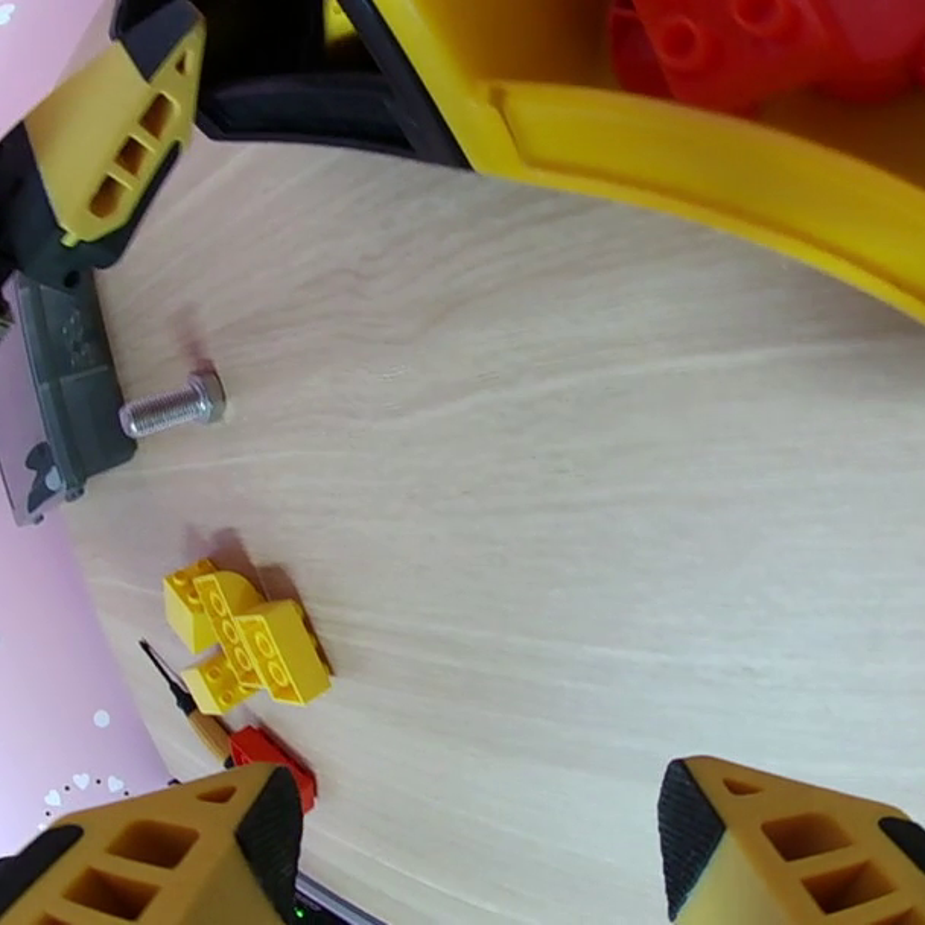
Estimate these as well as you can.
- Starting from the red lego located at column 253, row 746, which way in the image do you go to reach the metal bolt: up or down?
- up
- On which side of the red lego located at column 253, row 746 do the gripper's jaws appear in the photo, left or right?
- right
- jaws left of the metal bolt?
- no
